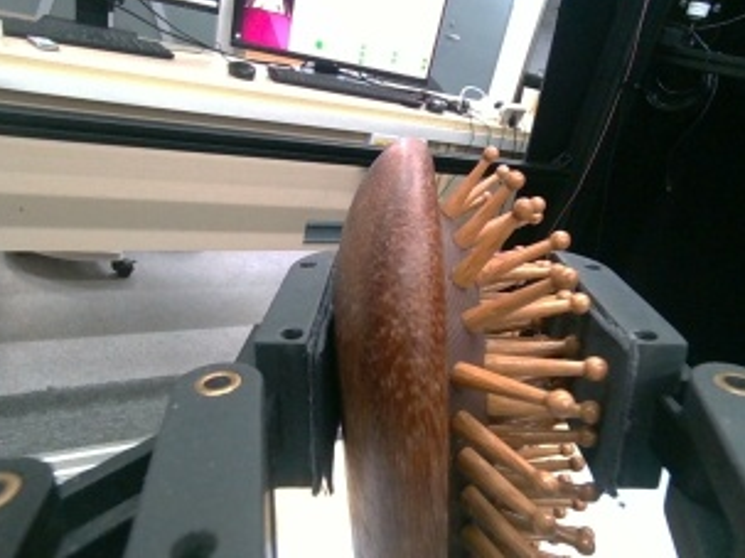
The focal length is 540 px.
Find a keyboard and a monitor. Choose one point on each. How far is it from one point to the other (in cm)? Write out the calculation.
Keyboard: at (116, 40), depth ~ 131.4 cm
Monitor: at (350, 18), depth ~ 155.4 cm
Gap in the image plane ~ 58.4 cm
Depth gap = 155.4 - 131.4 = 24.0 cm
Distance = sqrt(gap in the image plane**2 + depth gap**2) = sqrt(58.4**2 + 24.0**2) = 63.1 cm
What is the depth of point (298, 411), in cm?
7.8
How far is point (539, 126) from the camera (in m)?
1.285
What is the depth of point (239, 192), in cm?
133.2
